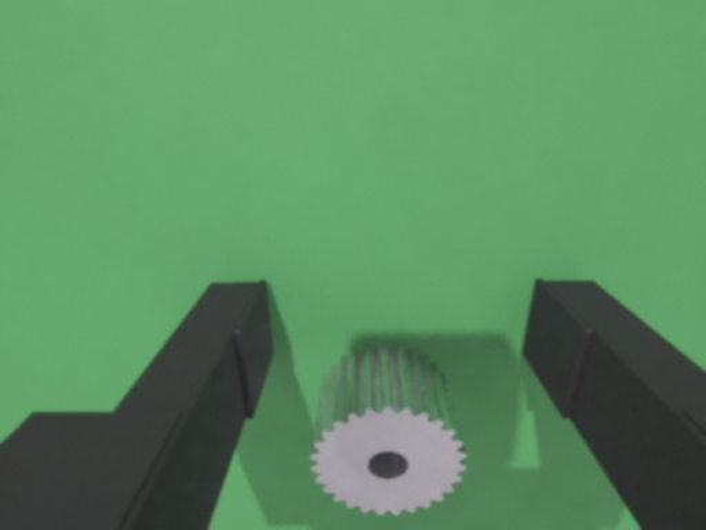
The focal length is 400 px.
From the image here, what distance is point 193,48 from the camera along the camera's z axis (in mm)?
79

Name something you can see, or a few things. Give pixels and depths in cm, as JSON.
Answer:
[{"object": "gear", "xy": [386, 421], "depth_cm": 8.9}]

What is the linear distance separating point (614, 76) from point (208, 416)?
98 mm

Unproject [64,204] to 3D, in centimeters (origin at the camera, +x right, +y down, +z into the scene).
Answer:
(-6.7, -1.4, 9.3)

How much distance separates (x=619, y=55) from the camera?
0.078 meters

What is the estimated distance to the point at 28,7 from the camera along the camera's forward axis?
0.076m

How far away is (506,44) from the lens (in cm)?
7.7

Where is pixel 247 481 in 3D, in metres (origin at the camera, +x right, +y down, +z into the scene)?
(-0.035, 0.072, 0.133)

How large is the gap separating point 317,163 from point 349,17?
2.8 centimetres

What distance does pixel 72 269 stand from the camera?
3.96 inches

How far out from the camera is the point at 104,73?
0.266ft

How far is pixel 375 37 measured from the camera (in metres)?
0.077

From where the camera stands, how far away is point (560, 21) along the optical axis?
7.6cm
